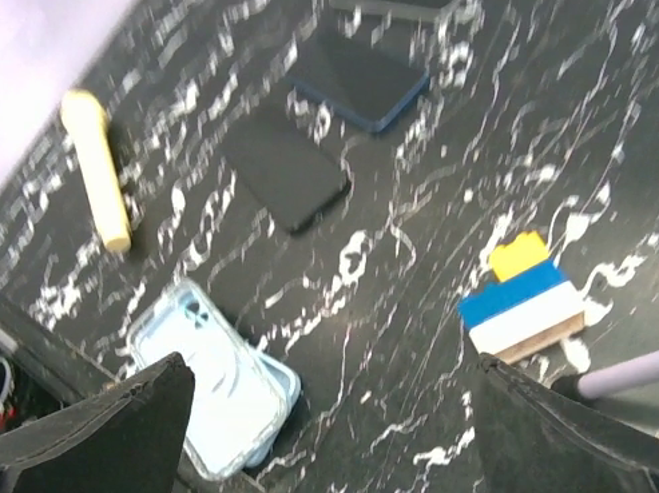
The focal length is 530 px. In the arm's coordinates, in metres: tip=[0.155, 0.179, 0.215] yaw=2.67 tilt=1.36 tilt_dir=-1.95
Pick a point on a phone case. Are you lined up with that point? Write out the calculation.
Phone case: pixel (241, 409)
Going straight down, the gripper lands at: (471, 473)
Gap right in the picture ≈ -0.156 m
Gap up in the picture ≈ 0.053 m
Picture right, in the arm's axes = (cos(yaw), sin(yaw)) = (cos(2.67), sin(2.67)) = (-0.891, 0.454)
Picture up, in the arm's axes = (-sin(yaw), cos(yaw)) = (-0.454, -0.891)
Move = gap right × picture right + gap up × picture up = -0.156 × (-0.891, 0.454) + 0.053 × (-0.454, -0.891) = (0.115, -0.118) m
Target = tip + move = (0.155, 0.179) + (0.115, -0.118) = (0.270, 0.061) m
Length of the move = √(0.115² + (-0.118)²) = 0.165 m
Lined up (within 0.02 m)? 0.165 ≥ 0.02, so no
